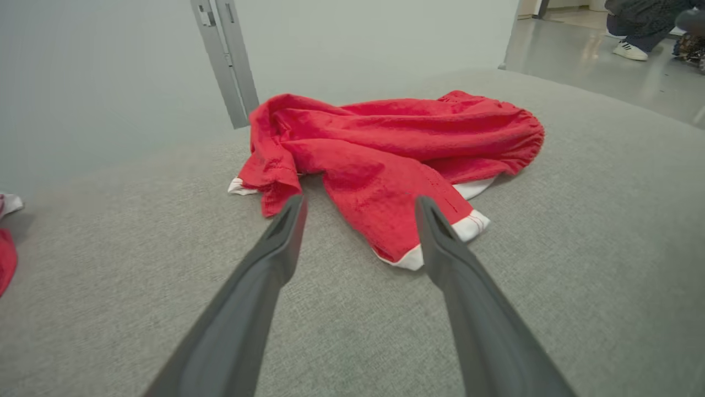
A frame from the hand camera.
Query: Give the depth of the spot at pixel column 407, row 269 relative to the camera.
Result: ~18.2 cm.
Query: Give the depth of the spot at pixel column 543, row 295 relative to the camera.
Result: ~17.1 cm.
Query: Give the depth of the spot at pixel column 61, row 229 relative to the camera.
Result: ~22.3 cm.
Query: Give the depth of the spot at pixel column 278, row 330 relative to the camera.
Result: ~15.4 cm.
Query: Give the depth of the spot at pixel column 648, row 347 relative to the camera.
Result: ~15.0 cm.
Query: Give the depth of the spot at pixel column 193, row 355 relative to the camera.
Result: ~5.2 cm.
